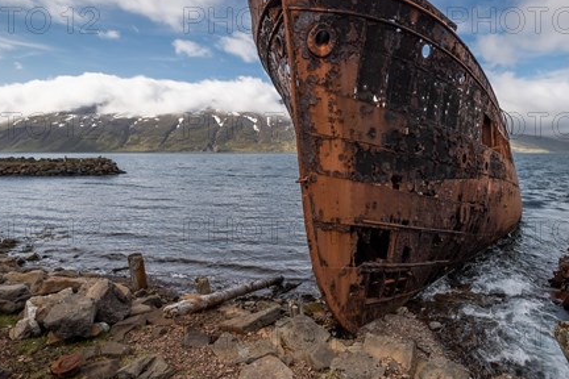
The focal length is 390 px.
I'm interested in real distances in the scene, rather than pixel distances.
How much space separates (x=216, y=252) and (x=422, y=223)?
9.29 meters

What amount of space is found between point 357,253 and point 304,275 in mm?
5571

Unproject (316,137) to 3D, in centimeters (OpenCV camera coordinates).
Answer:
(56, -90, 649)

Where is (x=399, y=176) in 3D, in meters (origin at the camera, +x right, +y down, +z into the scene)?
(2.09, -0.24, 6.83)

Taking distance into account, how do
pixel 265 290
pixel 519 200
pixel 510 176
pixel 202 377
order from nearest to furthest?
pixel 202 377 < pixel 265 290 < pixel 510 176 < pixel 519 200

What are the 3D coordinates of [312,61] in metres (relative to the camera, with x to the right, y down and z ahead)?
(0.49, -2.21, 6.46)

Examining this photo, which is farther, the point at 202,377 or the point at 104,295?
the point at 104,295

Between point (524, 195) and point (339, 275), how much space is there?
3425cm

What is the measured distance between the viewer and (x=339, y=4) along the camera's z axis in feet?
20.8

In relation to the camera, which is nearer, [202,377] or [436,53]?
[202,377]

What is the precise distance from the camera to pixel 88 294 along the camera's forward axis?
23.6 ft

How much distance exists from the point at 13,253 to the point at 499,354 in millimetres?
16285

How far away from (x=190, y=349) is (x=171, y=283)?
18.2ft

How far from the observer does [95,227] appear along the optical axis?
20.3 metres

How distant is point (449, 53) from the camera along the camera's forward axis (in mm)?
7581

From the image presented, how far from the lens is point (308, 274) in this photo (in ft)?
39.5

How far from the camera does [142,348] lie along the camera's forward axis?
6.30 m

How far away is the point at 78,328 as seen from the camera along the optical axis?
6.30 m

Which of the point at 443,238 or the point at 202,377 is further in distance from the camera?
the point at 443,238

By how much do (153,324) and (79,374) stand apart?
189 centimetres

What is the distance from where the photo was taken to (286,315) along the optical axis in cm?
791

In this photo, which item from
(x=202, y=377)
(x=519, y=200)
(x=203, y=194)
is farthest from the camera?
(x=203, y=194)

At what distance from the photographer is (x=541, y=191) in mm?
37184
